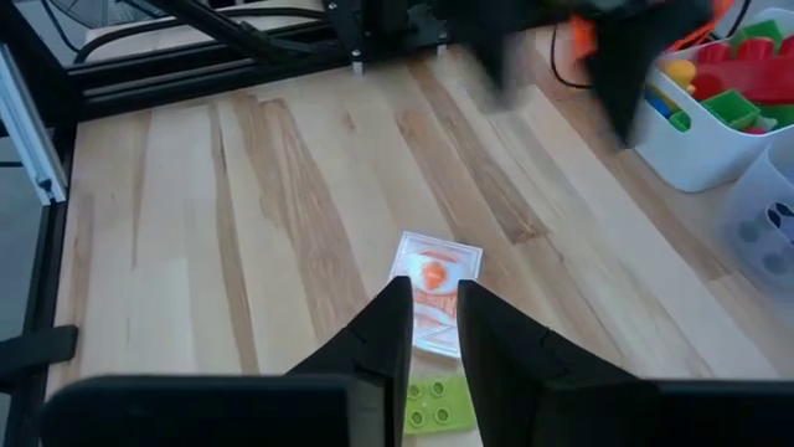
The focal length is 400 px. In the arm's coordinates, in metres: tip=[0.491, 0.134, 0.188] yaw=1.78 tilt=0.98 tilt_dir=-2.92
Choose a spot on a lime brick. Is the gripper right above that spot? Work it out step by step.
Lime brick: pixel (437, 406)
Where the gripper would land: (419, 417)
Offset right in the picture ≈ 0.011 m
Offset up in the picture ≈ 0.006 m
Picture right, in the arm's axes = (cos(yaw), sin(yaw)) = (cos(1.78), sin(1.78)) = (-0.208, 0.978)
Picture up, in the arm's axes = (-sin(yaw), cos(yaw)) = (-0.978, -0.208)
Move = offset right · picture right + offset up · picture up = 0.011 · (-0.208, 0.978) + 0.006 · (-0.978, -0.208) = (-0.008, 0.010) m
Target = tip + move = (0.491, 0.134) + (-0.008, 0.010) = (0.483, 0.144) m
Distance to move = √((-0.008)² + 0.010²) = 0.013 m
Lined up (within 0.02 m)? 0.013 < 0.02, so yes
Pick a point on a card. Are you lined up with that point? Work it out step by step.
Card: pixel (433, 288)
Where the gripper would land: (419, 417)
Offset right in the picture ≈ 0.013 m
Offset up in the picture ≈ 0.088 m
Picture right, in the arm's axes = (cos(yaw), sin(yaw)) = (cos(1.78), sin(1.78)) = (-0.208, 0.978)
Picture up, in the arm's axes = (-sin(yaw), cos(yaw)) = (-0.978, -0.208)
Move = offset right · picture right + offset up · picture up = 0.013 · (-0.208, 0.978) + 0.088 · (-0.978, -0.208) = (-0.089, -0.006) m
Target = tip + move = (0.491, 0.134) + (-0.089, -0.006) = (0.402, 0.128) m
Distance to move = √((-0.089)² + (-0.006)²) = 0.089 m
Lined up (within 0.02 m)? 0.089 ≥ 0.02, so no
